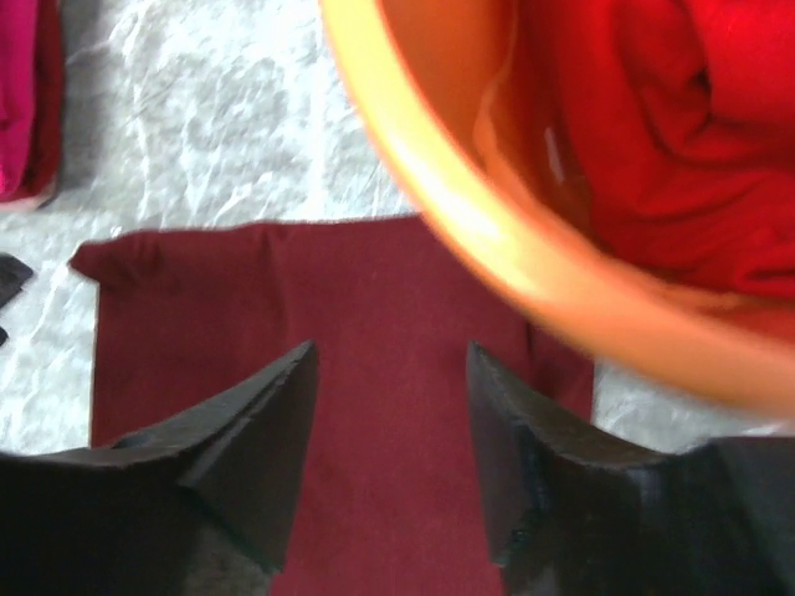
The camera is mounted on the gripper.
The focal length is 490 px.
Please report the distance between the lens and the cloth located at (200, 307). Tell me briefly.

Estimated at 27.6 cm.

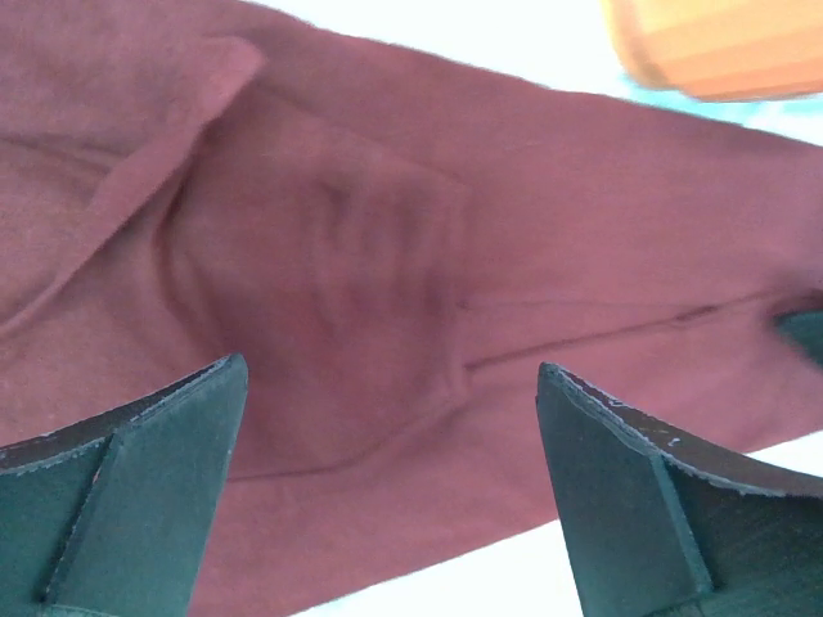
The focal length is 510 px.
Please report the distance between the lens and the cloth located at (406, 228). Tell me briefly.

Estimated at 23.2 cm.

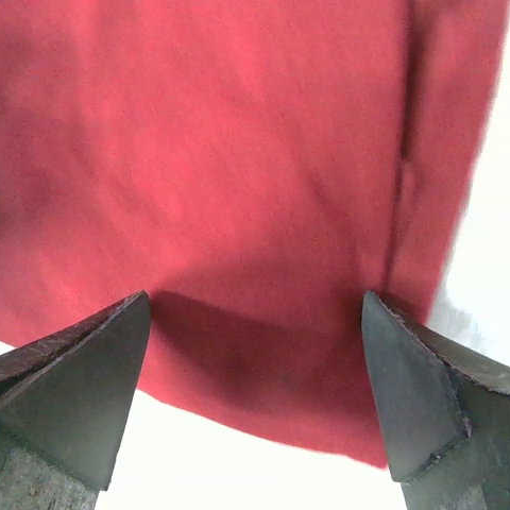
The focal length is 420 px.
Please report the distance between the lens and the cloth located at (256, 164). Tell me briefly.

Estimated at 14.5 cm.

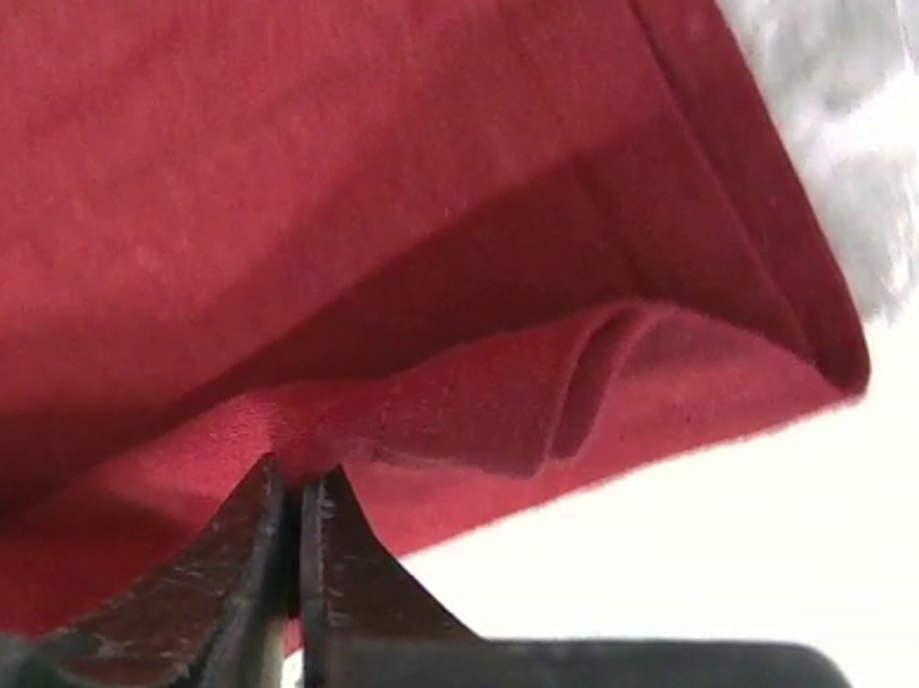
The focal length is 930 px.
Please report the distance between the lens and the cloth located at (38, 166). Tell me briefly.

Estimated at 19.9 cm.

